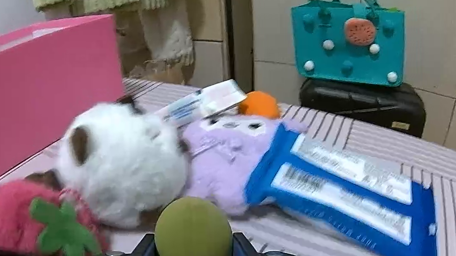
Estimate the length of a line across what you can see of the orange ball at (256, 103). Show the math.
Real size ~ 3.2 cm
Edges: (242, 101), (279, 107)
Size in pixels = sqrt((279 - 242)**2 + (107 - 101)**2) = 37 px
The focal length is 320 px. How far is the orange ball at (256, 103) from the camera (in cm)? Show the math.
Distance from the camera = focal length * real size / size in pixels = 320 * 3.2 / 37 = 27.7 cm
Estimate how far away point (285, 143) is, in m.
0.210
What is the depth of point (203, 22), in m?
1.148
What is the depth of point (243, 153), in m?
0.204
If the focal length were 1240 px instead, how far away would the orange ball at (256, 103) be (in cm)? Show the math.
Distance from the camera = focal length * real size / size in pixels = 1240 * 3.2 / 37 = 107.2 cm
